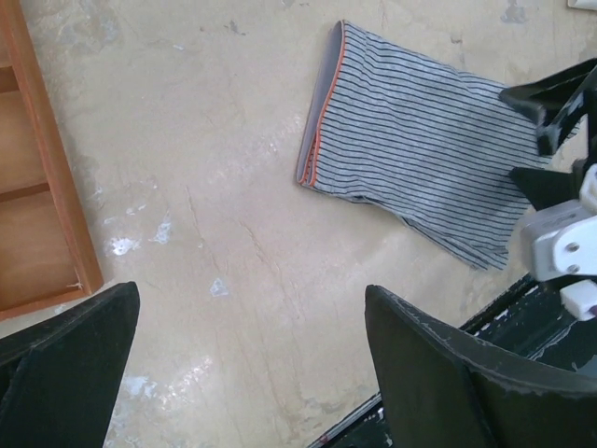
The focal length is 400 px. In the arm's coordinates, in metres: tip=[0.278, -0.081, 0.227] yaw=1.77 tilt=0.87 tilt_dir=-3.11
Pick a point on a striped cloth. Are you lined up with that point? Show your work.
Striped cloth: pixel (417, 142)
Spot straight below the gripper: (213, 255)
Gap right in the image ≈ 0.202 m
Gap up in the image ≈ 0.112 m
Image right, in the arm's axes = (cos(yaw), sin(yaw)) = (cos(1.77), sin(1.77)) = (-0.198, 0.980)
Image up, in the arm's axes = (-sin(yaw), cos(yaw)) = (-0.980, -0.198)
Move = gap right × image right + gap up × image up = 0.202 × (-0.198, 0.980) + 0.112 × (-0.980, -0.198) = (-0.150, 0.176) m
New position = tip + move = (0.278, -0.081) + (-0.150, 0.176) = (0.128, 0.095) m
Length of the move = √((-0.150)² + 0.176²) = 0.231 m
Lined up (within 0.02 m)? 0.231 ≥ 0.02, so no
